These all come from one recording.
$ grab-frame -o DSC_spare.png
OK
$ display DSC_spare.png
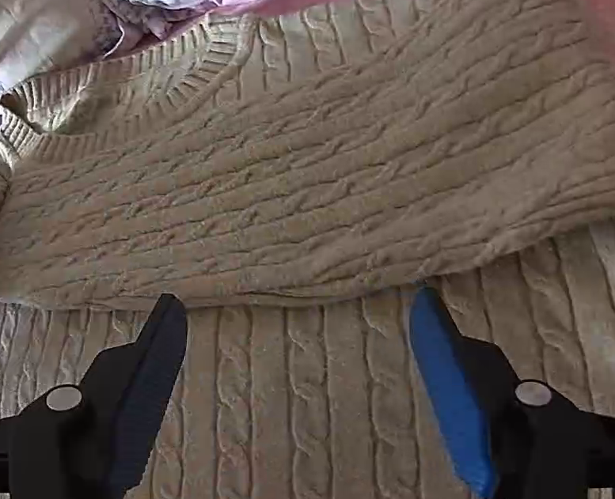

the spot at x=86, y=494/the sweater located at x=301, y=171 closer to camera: the spot at x=86, y=494
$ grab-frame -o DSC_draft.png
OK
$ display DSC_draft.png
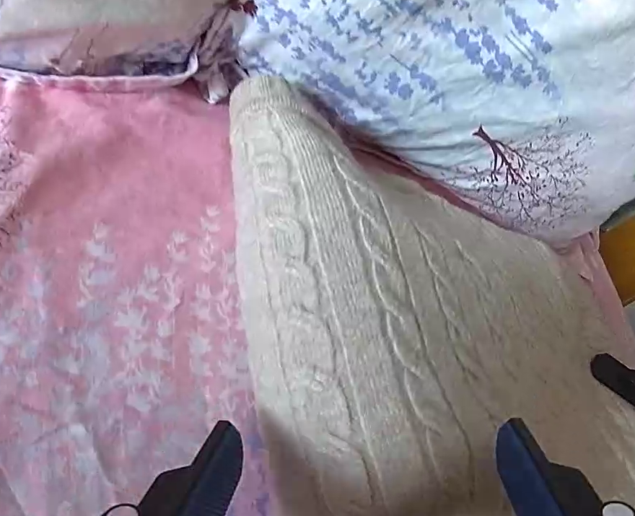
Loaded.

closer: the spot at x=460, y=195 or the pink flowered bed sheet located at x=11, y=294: the pink flowered bed sheet located at x=11, y=294
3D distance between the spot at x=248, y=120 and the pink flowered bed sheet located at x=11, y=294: 13.1 cm
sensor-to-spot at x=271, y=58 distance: 21.0 cm
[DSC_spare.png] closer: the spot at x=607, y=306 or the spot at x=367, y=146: the spot at x=607, y=306
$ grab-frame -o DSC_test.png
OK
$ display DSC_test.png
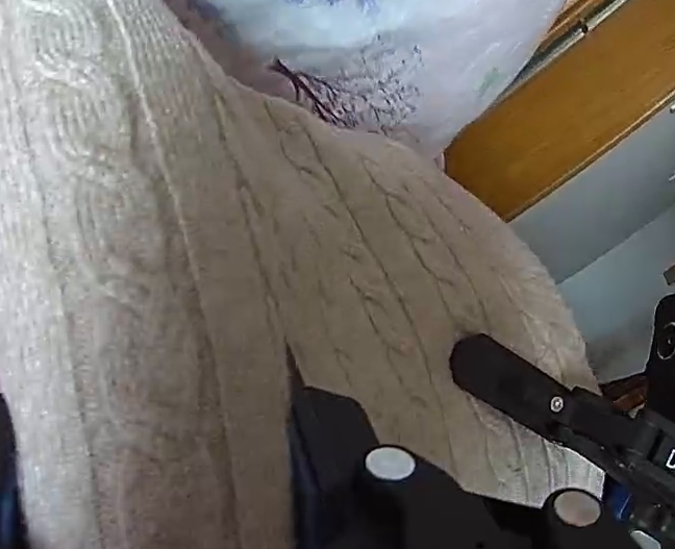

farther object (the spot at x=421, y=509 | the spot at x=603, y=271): the spot at x=603, y=271
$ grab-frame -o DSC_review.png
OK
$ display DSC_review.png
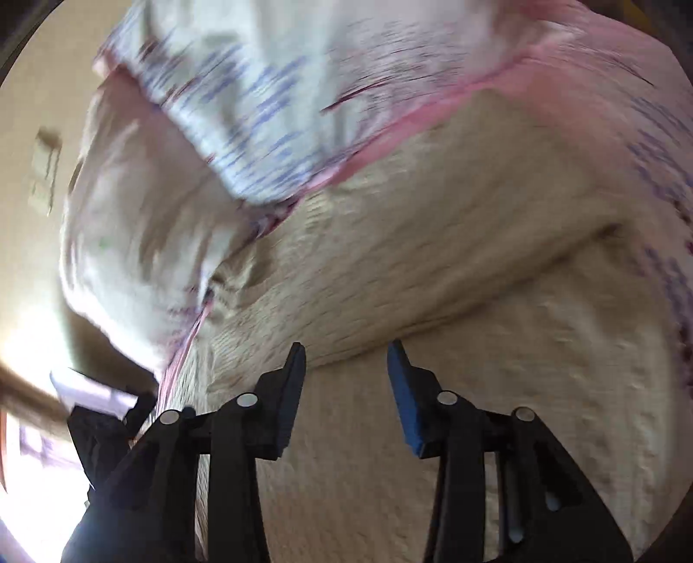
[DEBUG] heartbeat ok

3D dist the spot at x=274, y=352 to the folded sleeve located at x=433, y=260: 14.8 cm
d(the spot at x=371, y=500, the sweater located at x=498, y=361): 9.8 cm
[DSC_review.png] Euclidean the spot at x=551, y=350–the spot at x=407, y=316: 7.7 cm
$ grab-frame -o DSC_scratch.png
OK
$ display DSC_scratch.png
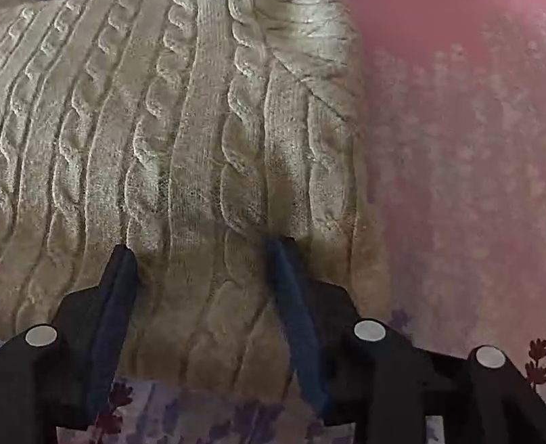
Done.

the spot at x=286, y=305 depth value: 10.4 cm
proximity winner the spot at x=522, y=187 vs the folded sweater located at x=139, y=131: the folded sweater located at x=139, y=131
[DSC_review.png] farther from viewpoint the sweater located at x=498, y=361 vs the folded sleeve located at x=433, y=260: the folded sleeve
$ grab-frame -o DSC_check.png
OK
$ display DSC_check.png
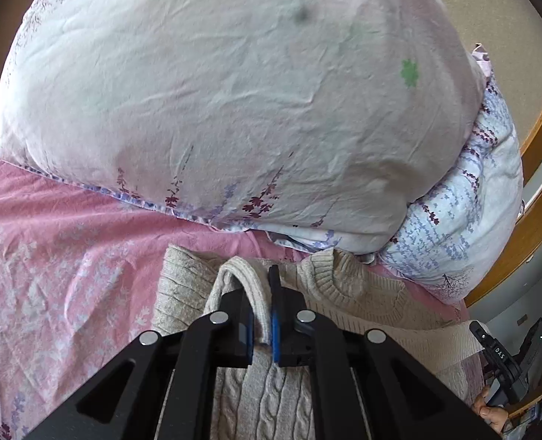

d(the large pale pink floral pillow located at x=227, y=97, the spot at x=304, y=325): 11.5 cm
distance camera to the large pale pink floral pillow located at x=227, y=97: 10.9 cm
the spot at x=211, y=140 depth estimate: 12.4 cm
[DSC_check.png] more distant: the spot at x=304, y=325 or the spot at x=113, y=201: the spot at x=113, y=201
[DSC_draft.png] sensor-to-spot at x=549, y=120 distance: 23.8 cm
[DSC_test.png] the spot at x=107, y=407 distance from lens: 7.9 cm
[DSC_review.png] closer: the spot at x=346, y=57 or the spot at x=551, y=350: the spot at x=551, y=350
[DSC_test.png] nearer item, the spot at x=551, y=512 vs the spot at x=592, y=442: the spot at x=551, y=512
